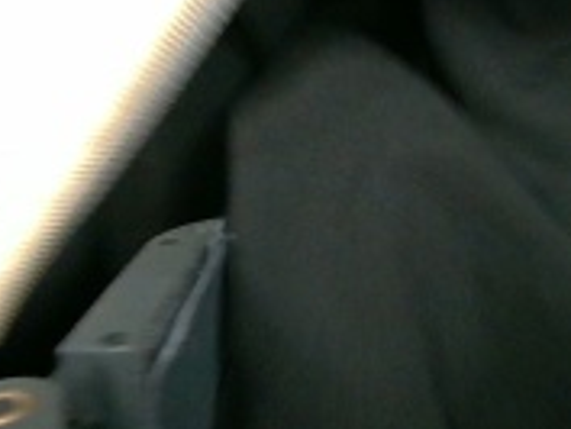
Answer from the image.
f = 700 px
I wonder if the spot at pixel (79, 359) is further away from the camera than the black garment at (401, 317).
No
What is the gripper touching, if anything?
Apparently some dark fabric
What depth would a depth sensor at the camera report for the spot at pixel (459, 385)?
About 0.093 m
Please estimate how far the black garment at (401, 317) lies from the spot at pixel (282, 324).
About 0.017 m
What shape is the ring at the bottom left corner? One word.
Round
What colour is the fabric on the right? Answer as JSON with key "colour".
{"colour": "black"}
